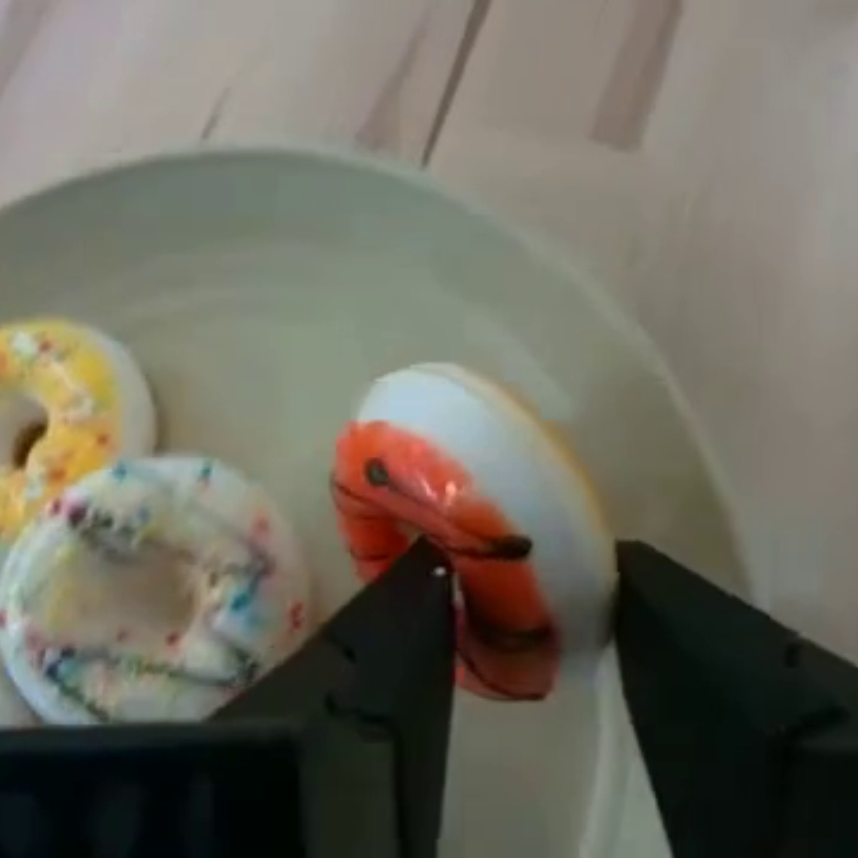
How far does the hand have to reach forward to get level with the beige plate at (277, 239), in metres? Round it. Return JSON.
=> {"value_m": 0.07}
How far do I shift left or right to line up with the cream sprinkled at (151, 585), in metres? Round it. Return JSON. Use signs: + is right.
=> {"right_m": -0.06}
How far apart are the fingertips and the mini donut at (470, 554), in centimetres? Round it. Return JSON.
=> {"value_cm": 2}
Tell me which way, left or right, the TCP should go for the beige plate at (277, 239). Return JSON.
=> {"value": "left"}
